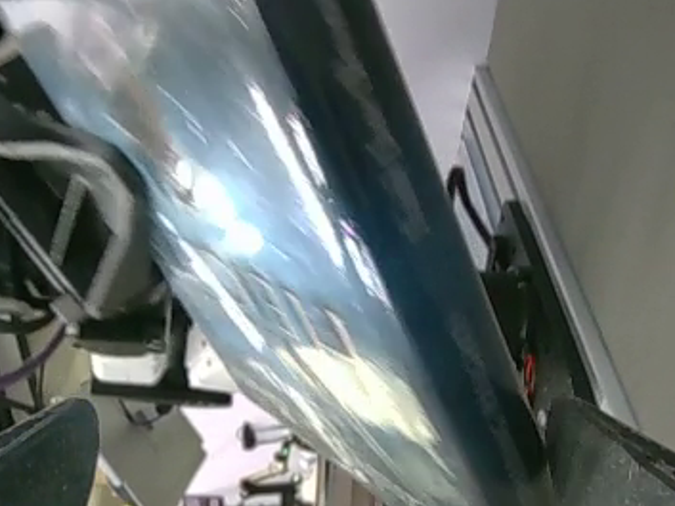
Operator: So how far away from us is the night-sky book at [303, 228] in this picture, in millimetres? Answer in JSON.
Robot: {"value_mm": 127}
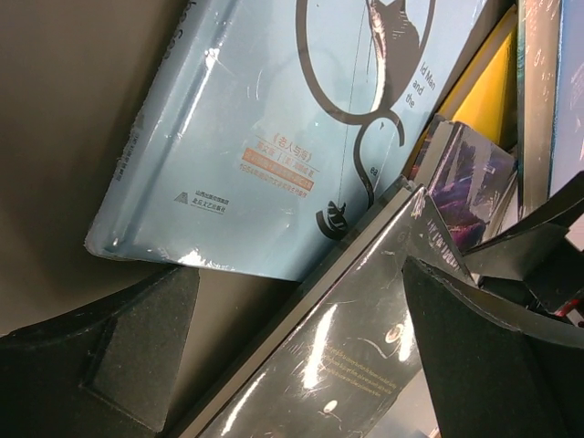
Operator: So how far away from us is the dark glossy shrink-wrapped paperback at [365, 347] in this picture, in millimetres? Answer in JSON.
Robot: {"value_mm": 209}
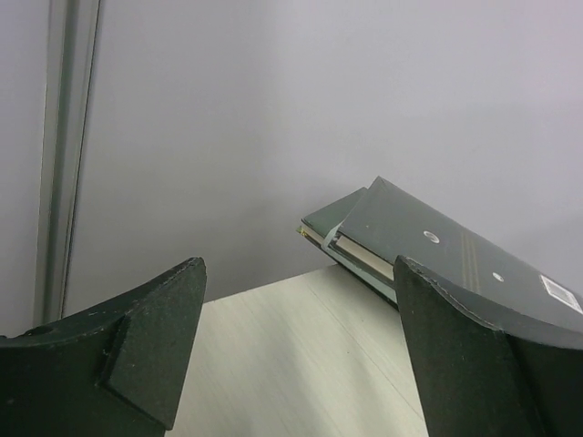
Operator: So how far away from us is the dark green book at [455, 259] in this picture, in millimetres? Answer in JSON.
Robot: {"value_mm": 266}
